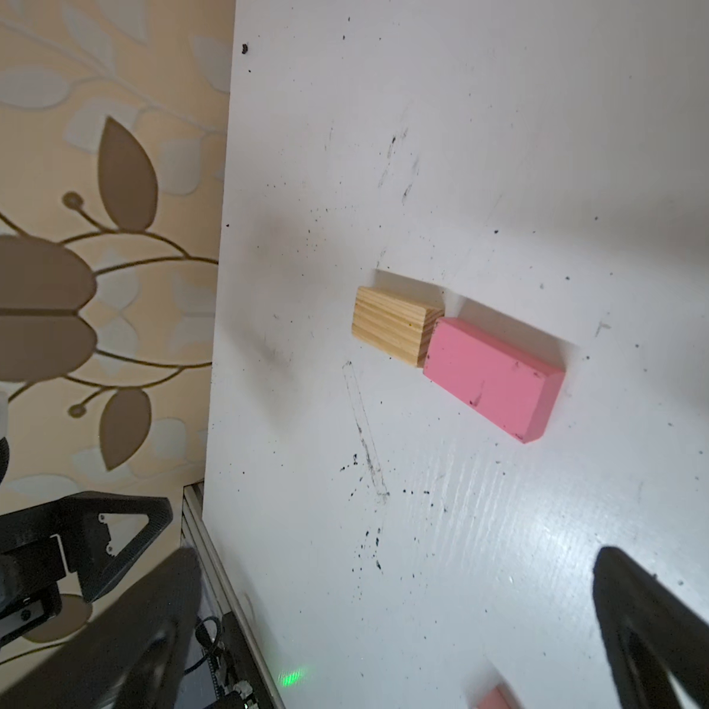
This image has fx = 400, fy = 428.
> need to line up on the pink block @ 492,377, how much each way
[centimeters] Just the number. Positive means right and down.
[4.0, -0.5]
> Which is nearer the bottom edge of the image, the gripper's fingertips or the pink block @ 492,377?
the gripper's fingertips
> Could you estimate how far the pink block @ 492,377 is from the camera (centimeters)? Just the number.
16.4
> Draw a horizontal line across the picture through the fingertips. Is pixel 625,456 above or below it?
above
